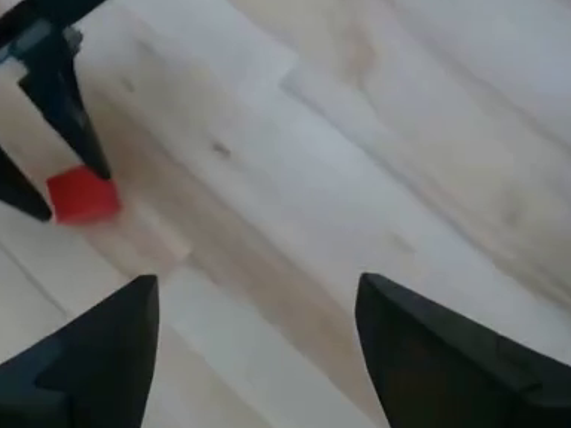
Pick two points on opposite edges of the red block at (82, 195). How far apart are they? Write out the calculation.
Physical span ≈ 3.8 cm
Edge pixels: (53, 204), (114, 186)
Apparent span = √((114 − 53)² + (204 − 186)²) = 64 px
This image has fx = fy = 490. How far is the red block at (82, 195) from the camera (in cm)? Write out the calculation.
Depth = focal length × physical span ÷ apparent span = 490 × 3.8 ÷ 64 = 29.1 cm
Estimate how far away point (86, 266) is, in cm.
31.6
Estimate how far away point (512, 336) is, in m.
0.260
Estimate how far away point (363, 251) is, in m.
0.279
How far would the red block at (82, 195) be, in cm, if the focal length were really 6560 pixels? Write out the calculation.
Depth = focal length × physical span ÷ apparent span = 6560 × 3.8 ÷ 64 = 389.5 cm
